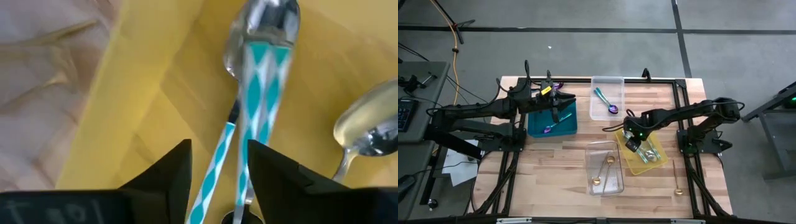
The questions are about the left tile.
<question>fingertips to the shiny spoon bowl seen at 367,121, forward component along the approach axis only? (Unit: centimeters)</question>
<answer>1.2 centimeters</answer>
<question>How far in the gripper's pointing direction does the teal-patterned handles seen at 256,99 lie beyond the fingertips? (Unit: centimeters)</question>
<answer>2.7 centimeters</answer>
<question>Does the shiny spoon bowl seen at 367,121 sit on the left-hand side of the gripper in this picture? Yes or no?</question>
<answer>no</answer>
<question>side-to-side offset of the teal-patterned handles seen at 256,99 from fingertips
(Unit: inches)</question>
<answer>0.9 inches to the right</answer>
